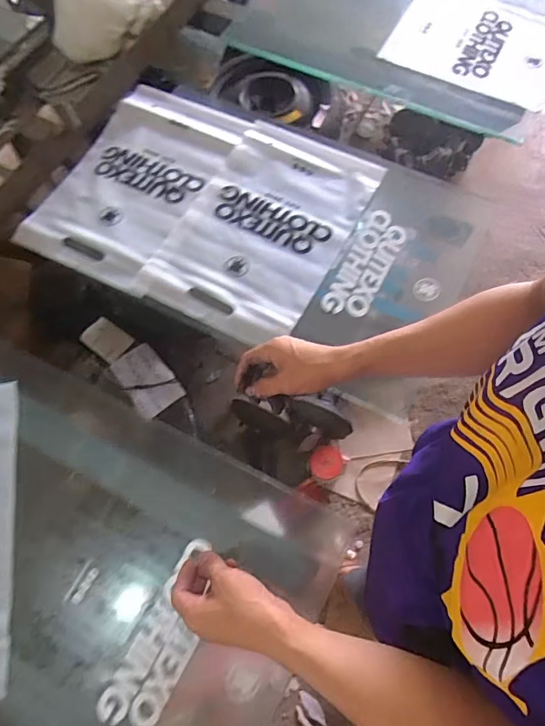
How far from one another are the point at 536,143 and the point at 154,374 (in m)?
1.737

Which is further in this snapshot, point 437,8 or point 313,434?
point 313,434

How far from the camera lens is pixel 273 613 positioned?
0.422 metres

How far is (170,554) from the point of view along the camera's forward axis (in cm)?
57.0

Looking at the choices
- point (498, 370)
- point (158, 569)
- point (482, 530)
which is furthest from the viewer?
point (158, 569)

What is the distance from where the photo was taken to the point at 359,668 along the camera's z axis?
14.99 inches

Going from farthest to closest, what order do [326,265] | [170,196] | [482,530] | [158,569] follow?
[170,196] → [326,265] → [158,569] → [482,530]

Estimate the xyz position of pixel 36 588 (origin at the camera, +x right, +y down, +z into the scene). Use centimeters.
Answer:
(-27.1, 26.4, 56.5)

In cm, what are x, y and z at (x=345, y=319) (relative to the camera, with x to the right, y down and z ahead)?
(11.0, -6.2, 65.7)

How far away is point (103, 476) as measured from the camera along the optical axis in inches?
24.08

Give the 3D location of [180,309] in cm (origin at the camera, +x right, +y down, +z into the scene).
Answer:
(-12.9, -7.7, 68.8)

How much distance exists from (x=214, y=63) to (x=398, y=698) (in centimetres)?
158.0

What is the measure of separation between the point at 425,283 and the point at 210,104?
1.636ft

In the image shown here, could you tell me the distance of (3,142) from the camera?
85.7 centimetres

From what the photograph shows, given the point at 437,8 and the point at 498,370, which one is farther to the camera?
the point at 437,8

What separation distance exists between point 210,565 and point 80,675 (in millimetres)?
210

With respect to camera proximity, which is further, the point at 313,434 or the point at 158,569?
the point at 313,434

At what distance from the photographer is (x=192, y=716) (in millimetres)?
703

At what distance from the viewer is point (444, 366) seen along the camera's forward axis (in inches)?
19.28

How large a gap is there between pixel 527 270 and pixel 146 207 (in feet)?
4.529

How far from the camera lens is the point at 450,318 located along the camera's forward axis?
48.0 centimetres

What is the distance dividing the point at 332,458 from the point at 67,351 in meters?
0.911

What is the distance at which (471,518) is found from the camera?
0.327 metres
